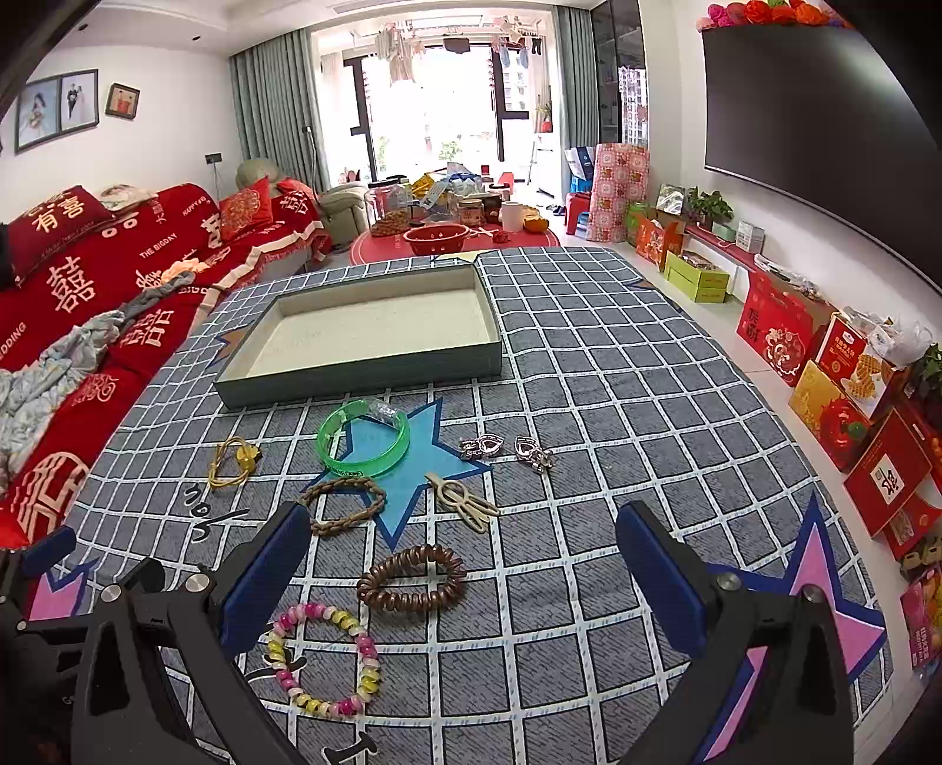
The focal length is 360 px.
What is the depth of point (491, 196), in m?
1.260
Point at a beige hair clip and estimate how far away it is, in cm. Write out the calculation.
Location: (465, 501)
Edges: (425, 474), (489, 522)
Size in pixels = sqrt((489 - 425)**2 + (522 - 474)**2) = 80 px
True size ~ 5.3 cm
Depth = focal length * true size / size in pixels = 360 * 5.3 / 80 = 23.9 cm
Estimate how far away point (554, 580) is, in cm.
18.3
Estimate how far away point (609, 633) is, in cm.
15.4
